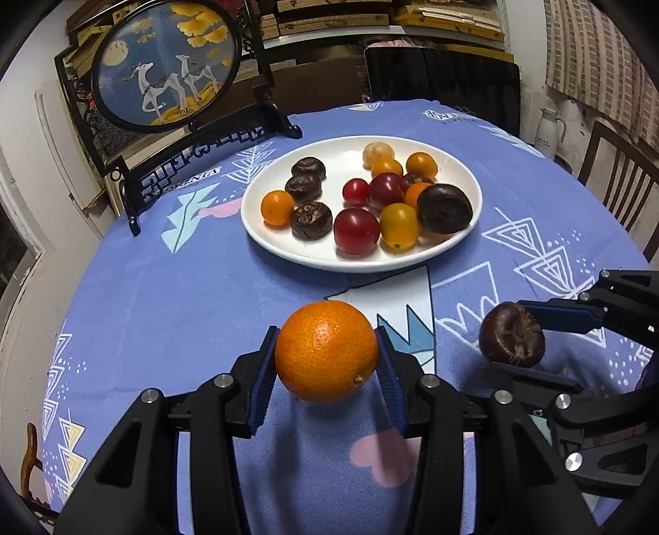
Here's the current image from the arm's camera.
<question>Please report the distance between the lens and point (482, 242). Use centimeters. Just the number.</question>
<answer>21.0</answer>
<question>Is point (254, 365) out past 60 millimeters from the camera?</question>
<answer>yes</answer>
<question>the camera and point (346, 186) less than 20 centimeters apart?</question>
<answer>no</answer>
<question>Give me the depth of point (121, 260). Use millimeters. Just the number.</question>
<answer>304</answer>
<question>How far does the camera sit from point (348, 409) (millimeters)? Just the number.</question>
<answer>140</answer>
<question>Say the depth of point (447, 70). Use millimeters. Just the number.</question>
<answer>1420</answer>
